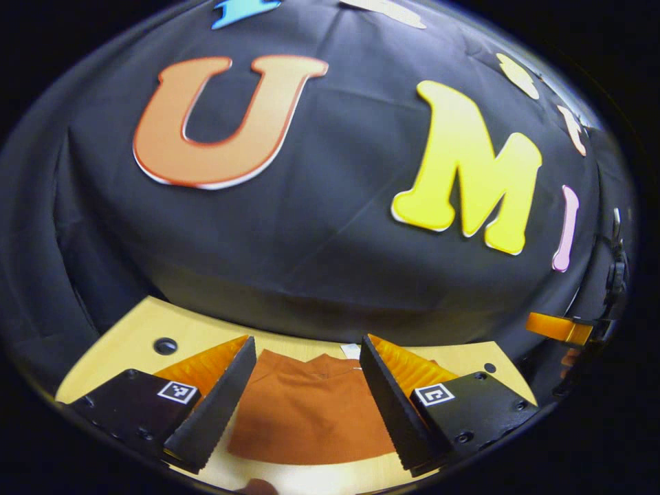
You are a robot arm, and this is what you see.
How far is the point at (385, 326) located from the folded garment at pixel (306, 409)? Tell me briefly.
They're about 23.2 cm apart.
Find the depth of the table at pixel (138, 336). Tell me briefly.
About 26.4 cm.
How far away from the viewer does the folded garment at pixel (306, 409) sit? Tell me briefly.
The folded garment at pixel (306, 409) sits about 26.0 cm away.
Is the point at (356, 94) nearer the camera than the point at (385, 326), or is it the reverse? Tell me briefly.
That would be the point at (356, 94).
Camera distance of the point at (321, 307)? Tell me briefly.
35.4 cm or so.
